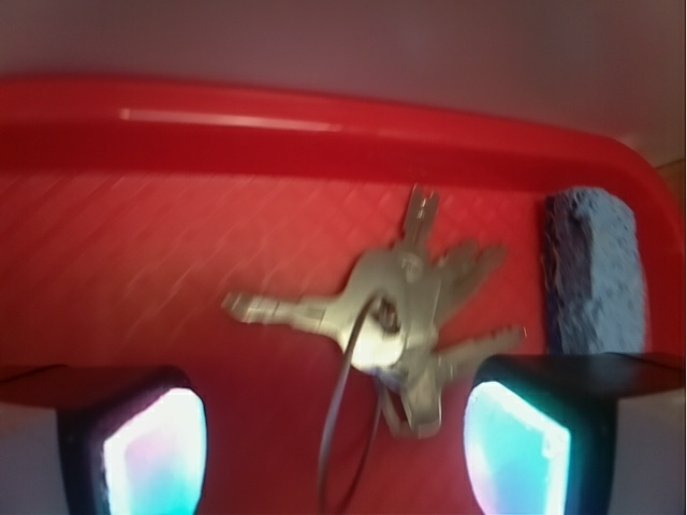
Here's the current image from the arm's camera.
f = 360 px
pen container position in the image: Not in the image.
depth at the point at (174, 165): 10 cm.
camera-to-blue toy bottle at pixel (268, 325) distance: Not in frame.
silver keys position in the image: (403, 305)
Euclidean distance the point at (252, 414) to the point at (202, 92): 9 cm.
